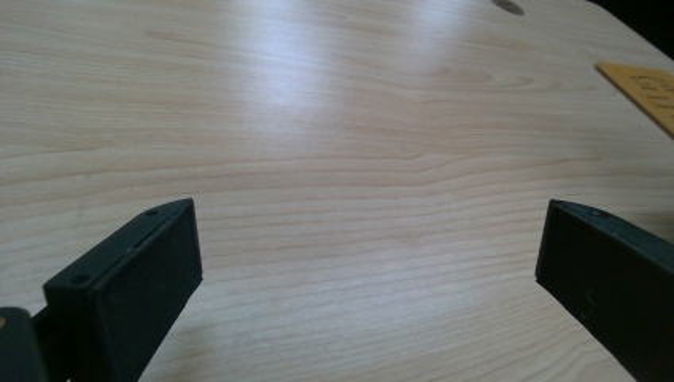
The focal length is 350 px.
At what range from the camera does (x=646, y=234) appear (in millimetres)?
63

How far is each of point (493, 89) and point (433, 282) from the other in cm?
19.3

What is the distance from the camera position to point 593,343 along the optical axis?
6.08 inches

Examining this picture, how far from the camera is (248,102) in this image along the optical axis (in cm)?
19.0

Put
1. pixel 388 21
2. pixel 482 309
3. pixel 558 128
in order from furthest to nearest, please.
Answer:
pixel 388 21
pixel 558 128
pixel 482 309

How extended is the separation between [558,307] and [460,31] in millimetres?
270

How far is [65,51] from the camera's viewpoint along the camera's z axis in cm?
17.6

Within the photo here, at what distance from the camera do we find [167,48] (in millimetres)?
198

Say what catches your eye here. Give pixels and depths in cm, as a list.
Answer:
- mat (641, 88): 36.3 cm

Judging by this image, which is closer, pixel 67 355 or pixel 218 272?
pixel 67 355

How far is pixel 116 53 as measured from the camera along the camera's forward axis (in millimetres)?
185

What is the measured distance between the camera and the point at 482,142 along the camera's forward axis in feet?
0.745

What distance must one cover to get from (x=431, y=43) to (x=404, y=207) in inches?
7.47

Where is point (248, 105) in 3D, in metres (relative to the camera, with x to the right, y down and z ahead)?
(-0.047, -0.046, 0.188)

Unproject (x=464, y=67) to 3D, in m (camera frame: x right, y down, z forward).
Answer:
(0.108, -0.103, 0.287)

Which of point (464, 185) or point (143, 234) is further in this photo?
point (464, 185)

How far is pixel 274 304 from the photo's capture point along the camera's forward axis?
0.420 ft
